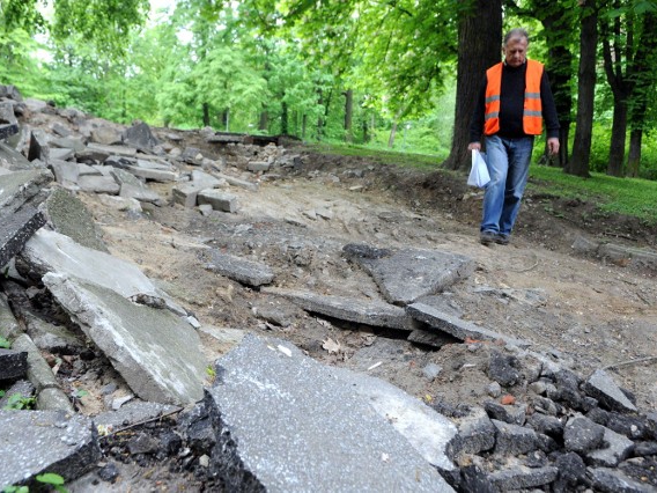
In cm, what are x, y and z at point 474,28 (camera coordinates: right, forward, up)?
(234, 777, 349)

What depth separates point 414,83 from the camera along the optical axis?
1102 centimetres

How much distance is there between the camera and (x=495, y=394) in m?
2.49

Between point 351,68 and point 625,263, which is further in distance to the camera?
point 351,68

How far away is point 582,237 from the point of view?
5.79 meters

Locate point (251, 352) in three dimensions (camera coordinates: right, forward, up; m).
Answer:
(-0.34, 2.13, -0.47)

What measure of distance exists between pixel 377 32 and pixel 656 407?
33.5 feet

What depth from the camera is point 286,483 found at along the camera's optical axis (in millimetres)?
1381

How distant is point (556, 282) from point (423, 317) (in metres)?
1.80

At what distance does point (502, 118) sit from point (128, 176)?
4792 mm

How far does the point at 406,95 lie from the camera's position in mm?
11711

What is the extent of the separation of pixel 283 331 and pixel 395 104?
373 inches

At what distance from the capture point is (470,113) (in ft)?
27.0

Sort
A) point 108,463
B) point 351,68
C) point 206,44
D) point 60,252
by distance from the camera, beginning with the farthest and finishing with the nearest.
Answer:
point 206,44 → point 351,68 → point 60,252 → point 108,463

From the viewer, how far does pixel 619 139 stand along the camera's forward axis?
1372 centimetres

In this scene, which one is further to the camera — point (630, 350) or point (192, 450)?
point (630, 350)

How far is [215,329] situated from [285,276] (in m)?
1.31

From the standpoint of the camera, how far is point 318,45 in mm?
10881

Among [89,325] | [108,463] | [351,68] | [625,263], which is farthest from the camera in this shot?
[351,68]

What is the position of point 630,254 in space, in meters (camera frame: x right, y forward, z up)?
(3.24, 5.22, -0.08)

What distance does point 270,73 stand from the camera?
80.1ft

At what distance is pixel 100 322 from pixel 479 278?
3237mm
